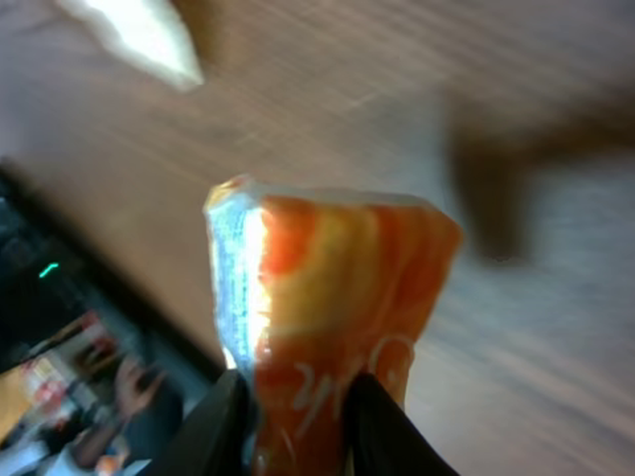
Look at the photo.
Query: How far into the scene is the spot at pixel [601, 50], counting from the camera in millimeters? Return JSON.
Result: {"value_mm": 82}
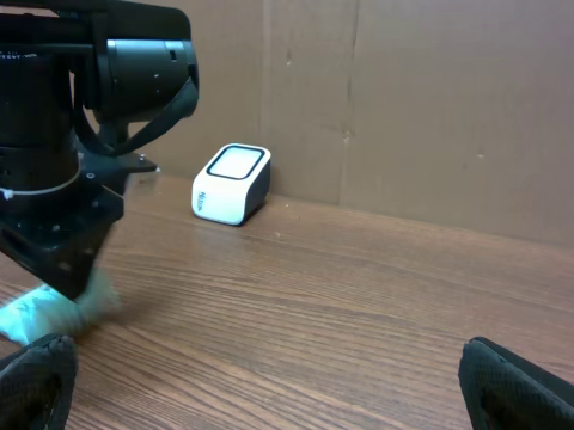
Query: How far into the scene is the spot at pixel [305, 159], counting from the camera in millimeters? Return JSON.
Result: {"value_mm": 648}
